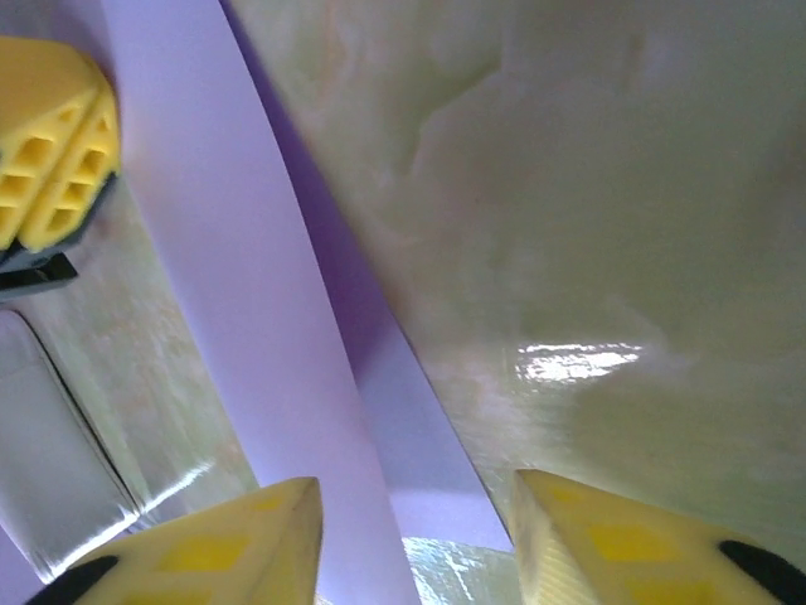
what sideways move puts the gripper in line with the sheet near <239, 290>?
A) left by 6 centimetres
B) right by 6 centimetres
A)

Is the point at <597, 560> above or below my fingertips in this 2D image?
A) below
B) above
A)

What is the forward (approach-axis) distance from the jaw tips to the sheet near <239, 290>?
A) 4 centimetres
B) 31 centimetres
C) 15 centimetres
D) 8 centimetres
D)

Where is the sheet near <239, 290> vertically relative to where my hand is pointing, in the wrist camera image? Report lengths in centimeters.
up by 1 centimetre

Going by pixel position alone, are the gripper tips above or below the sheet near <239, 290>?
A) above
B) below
B)

